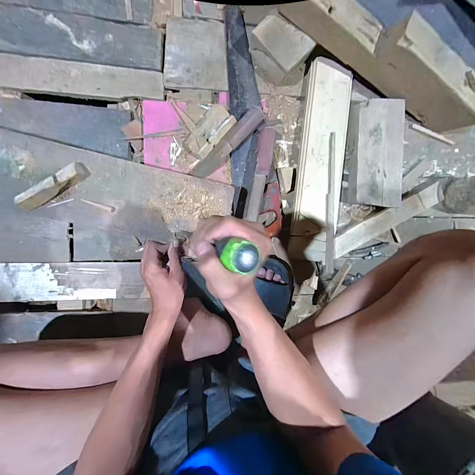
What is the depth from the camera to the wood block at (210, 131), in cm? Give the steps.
Edge pixels: (227, 110), (189, 153)
Actual size parallel to the image plane ≈ 13.1 cm
Size in pixels = √((227 - 189)² + (153 - 110)²) = 57 px
Focal length ≈ 240 px
Distance = focal length × actual size / size in pixels = 240 × 13.1 / 57 = 55.2 cm
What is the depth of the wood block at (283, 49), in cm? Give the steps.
Edge pixels: (251, 35), (302, 73)
Actual size parallel to the image plane ≈ 14.2 cm
Size in pixels = √((302 - 251)² + (73 - 35)²) = 64 px
Distance = focal length × actual size / size in pixels = 240 × 14.2 / 64 = 53.2 cm
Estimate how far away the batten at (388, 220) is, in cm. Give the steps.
Edge pixels: (334, 248), (442, 191)
Actual size parallel to the image plane ≈ 31.5 cm
Size in pixels = √((442 - 334)² + (248 - 191)²) = 122 px
Distance = focal length × actual size / size in pixels = 240 × 31.5 / 122 = 62.0 cm
